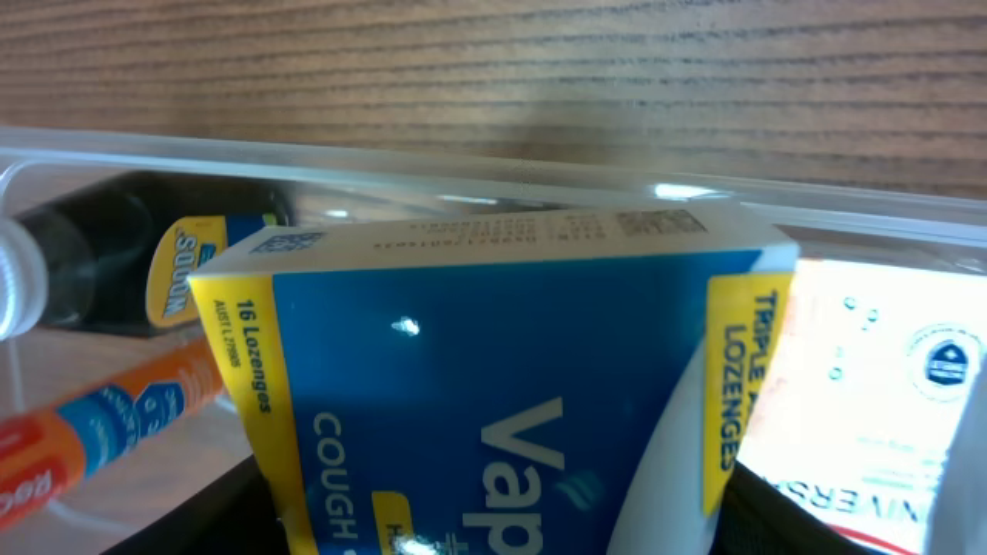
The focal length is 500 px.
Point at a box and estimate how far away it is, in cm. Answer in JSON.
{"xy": [491, 400], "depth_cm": 6.4}
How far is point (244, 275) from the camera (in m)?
0.06
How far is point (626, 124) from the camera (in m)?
0.18
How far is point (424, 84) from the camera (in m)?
0.19
